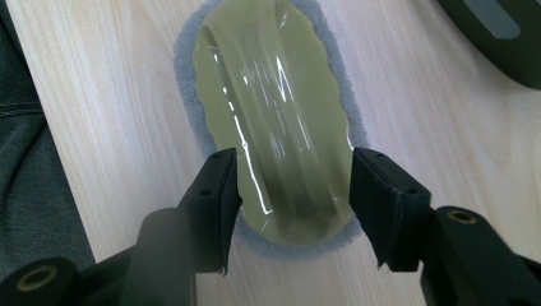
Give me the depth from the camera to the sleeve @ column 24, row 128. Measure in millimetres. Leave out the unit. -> 248
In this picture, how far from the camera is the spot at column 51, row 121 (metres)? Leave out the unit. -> 0.157
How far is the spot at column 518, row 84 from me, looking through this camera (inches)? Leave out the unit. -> 5.9
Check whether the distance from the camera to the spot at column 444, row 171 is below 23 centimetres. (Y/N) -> Y.
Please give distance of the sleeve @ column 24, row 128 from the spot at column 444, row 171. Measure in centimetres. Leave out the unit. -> 33.4
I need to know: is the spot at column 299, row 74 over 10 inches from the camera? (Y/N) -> N.
